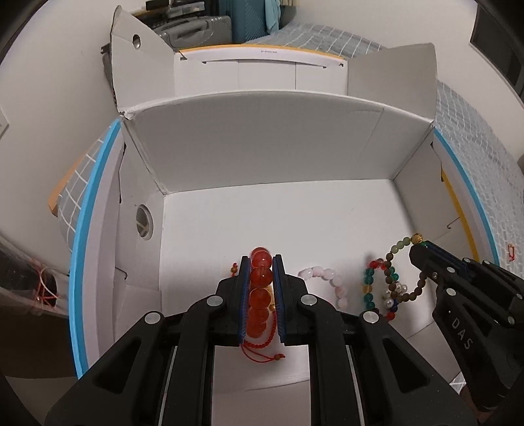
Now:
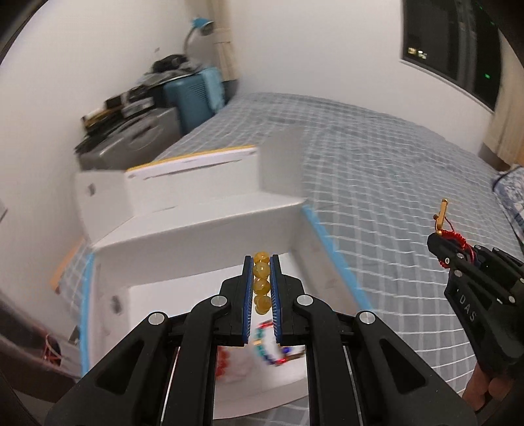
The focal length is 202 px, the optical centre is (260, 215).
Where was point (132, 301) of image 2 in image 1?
[166, 218]
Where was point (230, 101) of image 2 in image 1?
[286, 27]
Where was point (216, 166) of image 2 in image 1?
[299, 65]
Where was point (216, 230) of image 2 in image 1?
[348, 115]
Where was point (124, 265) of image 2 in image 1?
[170, 152]
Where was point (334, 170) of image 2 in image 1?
hidden
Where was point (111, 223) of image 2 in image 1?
[153, 96]
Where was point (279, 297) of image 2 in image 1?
on the gripper
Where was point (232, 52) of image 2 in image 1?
out of view
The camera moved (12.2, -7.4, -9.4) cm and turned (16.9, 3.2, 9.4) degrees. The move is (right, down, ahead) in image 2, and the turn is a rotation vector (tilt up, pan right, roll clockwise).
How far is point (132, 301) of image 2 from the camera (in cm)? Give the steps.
In image 1: (166, 218)
Lens distortion: too large to triangulate
Estimated depth ≈ 28.6 cm
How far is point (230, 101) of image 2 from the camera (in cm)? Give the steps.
In image 1: (286, 27)
Lens distortion: too large to triangulate
Estimated depth ≈ 104.1 cm
